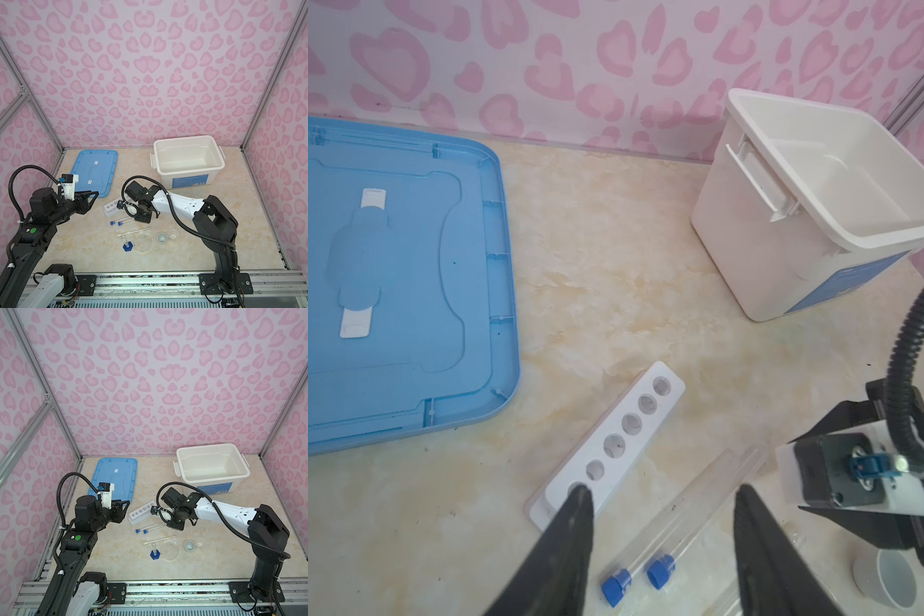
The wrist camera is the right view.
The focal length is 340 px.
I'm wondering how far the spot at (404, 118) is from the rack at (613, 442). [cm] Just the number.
47.4

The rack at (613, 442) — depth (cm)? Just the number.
27.9

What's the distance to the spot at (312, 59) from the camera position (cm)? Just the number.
42.3

